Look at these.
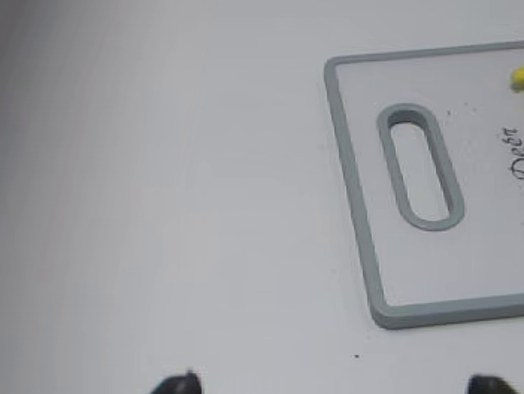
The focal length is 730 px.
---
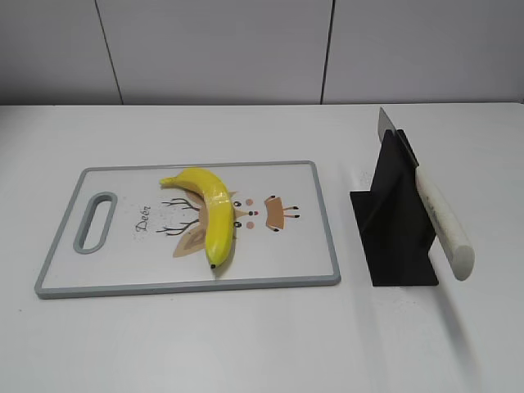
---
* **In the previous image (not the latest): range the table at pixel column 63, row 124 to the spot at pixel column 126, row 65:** 0.070 m
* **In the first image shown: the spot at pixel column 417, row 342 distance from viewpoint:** 0.373 m
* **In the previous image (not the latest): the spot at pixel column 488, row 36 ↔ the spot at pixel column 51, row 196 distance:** 0.330 m
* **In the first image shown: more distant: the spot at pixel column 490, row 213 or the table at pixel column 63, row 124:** the table at pixel column 63, row 124
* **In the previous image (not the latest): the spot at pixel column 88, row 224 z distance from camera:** 0.443 m
